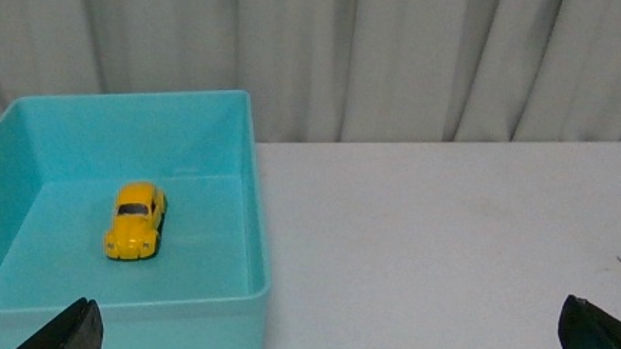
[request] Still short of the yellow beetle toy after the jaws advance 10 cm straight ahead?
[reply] Yes
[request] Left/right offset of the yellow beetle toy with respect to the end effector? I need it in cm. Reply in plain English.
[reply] I need to move sideways to line up with the yellow beetle toy, and the move is 12.5 cm to the left.
